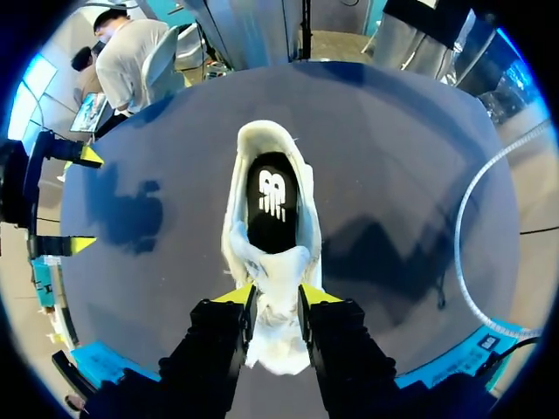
From where the picture was taken, the spot at (148, 272) is about 0.26 m away.
The spot at (141, 106) and the spot at (169, 267) sit about 0.85 m from each other.
The spot at (169, 267) has a depth from the camera of 0.25 m.
Looking through the camera, the spot at (141, 106) is about 0.60 m away.
